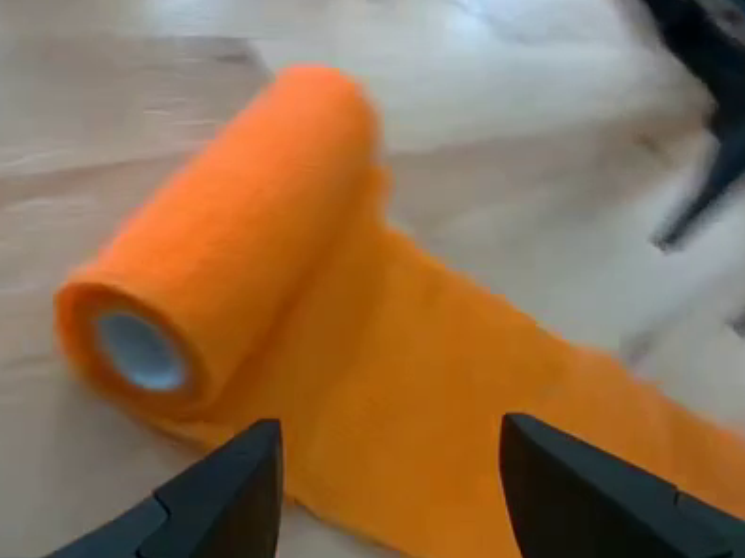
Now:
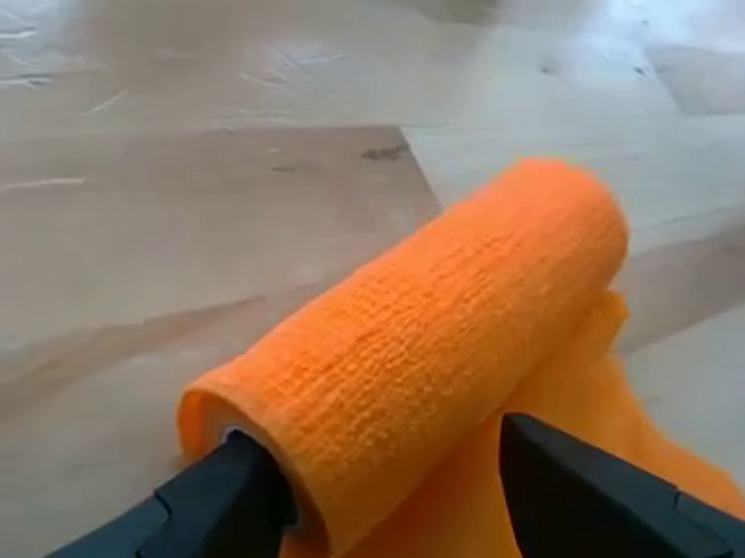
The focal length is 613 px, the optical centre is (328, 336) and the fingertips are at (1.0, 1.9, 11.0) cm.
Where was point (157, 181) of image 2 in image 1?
[39, 70]
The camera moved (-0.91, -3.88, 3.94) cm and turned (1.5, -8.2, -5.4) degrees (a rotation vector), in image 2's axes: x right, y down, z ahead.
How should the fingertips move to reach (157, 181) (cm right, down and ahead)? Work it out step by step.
Same point in image 1: (39, 70)
Lens distortion: small
With the camera's turn undone = (39, 70) rotated by (-1.5, 8.2, 5.4) degrees = (166, 81)
Parallax in y = 81 - 181 = -100 px
Pixels from centre = 81 - 336 = -255 px
Depth = (focal length × move down - pixels from centre × move ahead) / parallax = (613 × (-3.88) - (-255) × 3.94) / (-100) = (-2378.44 - (-1004.7)) / (-100) = -1373.74 / (-100) = 13.7 cm
Right of the camera = (x - centre x) × depth / focal length = (157 - 328) × 13.7 / 613 = -3.8 cm
Down from the camera = (y - centre y) × depth / focal length = (181 - 336) × 13.7 / 613 = -3.5 cm
From the fingertips = (right, down, depth) - fingertips = (-3.8, -3.5, 13.7) - (1.0, 1.9, 11.0) = (-4.8, -5.4, 2.7) cm
Between the fingers? no
